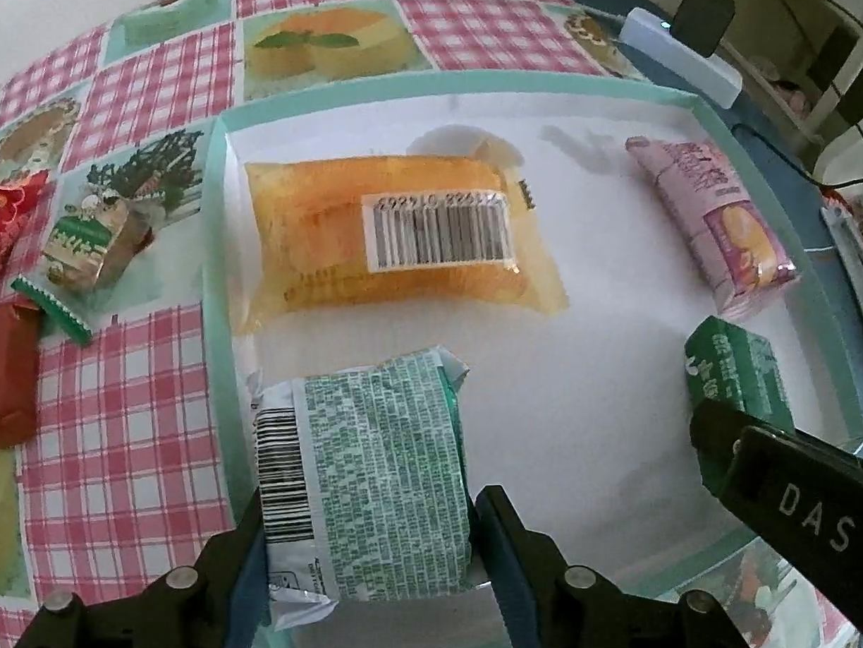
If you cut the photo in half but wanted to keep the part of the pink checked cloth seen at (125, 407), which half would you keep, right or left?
left

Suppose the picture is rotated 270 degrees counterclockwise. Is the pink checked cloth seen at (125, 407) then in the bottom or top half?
top

